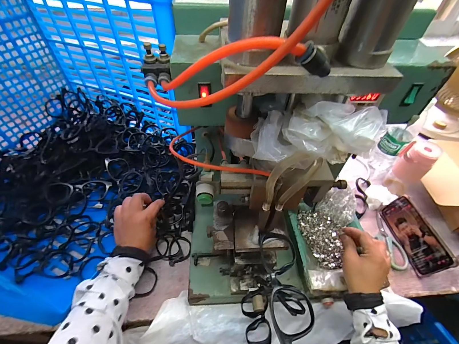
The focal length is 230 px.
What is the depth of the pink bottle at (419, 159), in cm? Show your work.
Edges: (430, 141), (401, 181)
Actual size ~ 12.8 cm
Apparent size = sqrt((430 - 401)**2 + (181 - 141)**2) = 49 px
Distance from the camera = focal length * actual size / apparent size = 230 * 12.8 / 49 = 60.1 cm
